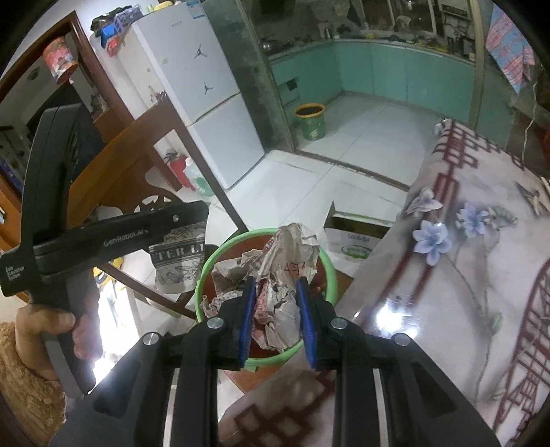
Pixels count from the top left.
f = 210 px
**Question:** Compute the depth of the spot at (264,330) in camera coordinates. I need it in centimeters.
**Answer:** 11 centimeters

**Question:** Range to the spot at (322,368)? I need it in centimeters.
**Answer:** 6 centimeters

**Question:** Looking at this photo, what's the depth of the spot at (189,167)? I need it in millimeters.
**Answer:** 1439 millimeters

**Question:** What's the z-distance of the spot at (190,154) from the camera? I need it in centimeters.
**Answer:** 46 centimeters

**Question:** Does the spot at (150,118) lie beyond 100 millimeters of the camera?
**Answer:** yep

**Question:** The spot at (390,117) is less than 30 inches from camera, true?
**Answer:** nope

